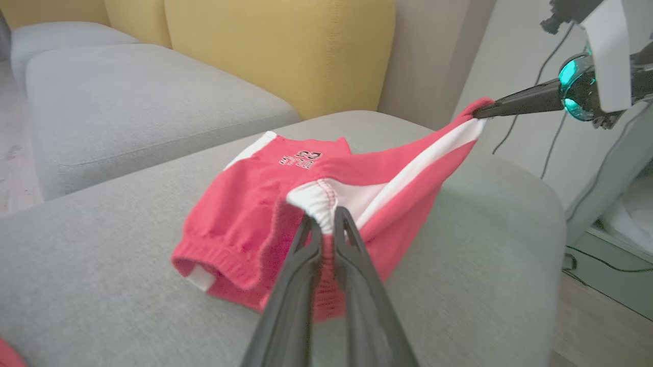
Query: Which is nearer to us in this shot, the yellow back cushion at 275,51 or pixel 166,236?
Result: Of the two, the yellow back cushion at 275,51 and pixel 166,236, the one nearest the camera is pixel 166,236.
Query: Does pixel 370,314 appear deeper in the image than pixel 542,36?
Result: Nope.
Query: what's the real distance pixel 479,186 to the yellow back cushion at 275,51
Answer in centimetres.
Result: Taking depth into account, pixel 479,186 and the yellow back cushion at 275,51 are 66.8 cm apart.
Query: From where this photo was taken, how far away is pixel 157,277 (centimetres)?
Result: Pixel 157,277 lies at roughly 19.9 cm from the camera.
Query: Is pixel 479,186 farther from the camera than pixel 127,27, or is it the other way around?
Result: Depth comparison of pixel 479,186 and pixel 127,27: the farther is pixel 127,27.
